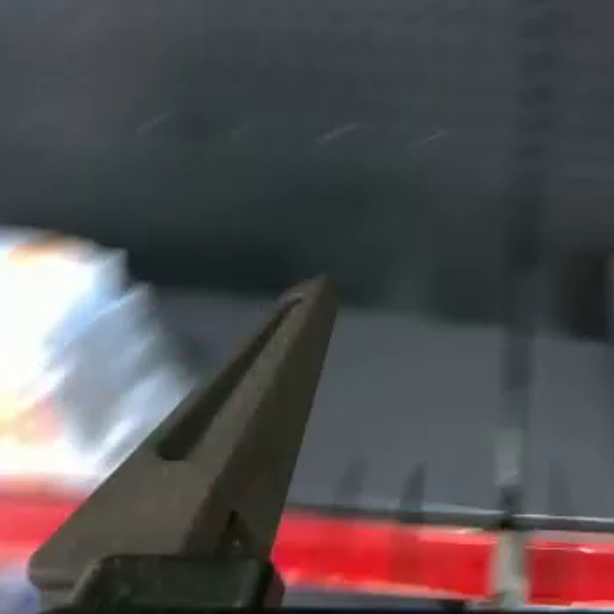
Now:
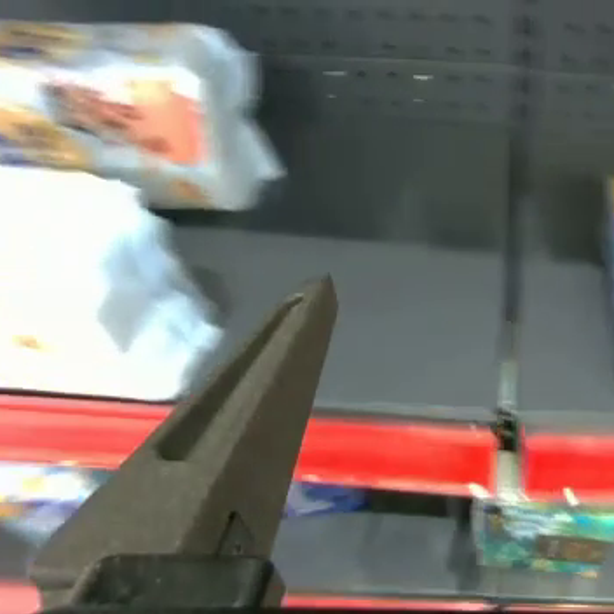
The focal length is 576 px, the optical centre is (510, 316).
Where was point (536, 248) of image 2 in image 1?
[544, 323]
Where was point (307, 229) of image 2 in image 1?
hidden
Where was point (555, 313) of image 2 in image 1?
[561, 394]
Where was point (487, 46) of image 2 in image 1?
[496, 112]
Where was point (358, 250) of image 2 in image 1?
[353, 319]
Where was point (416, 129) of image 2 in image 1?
[420, 194]
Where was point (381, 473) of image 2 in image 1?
[362, 575]
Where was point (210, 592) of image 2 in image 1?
on the gripper
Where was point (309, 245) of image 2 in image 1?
hidden
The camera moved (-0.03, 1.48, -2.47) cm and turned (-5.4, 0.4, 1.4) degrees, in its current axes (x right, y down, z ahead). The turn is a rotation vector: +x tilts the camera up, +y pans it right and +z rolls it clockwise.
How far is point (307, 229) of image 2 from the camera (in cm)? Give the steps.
Match in image 1: hidden, so can't triangulate
Estimated depth ≈ 40.5 cm
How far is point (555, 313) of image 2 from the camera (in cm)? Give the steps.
Match in image 1: (561, 394)
Lens distortion: small
Without the rotation = (561, 394) rotated by (5.4, -0.4, -1.4) degrees = (558, 338)
Disparity in y = 338 − 313 = 25 px
Pixels from centre = 338 − 316 = 22 px
Depth = (focal length × move down − pixels from centre × move ahead) / disparity = (576 × 1.48 − 22 × (-2.47)) / 25 = (852.48 − (-54.34)) / 25 = 906.82 / 25 = 36.3 cm
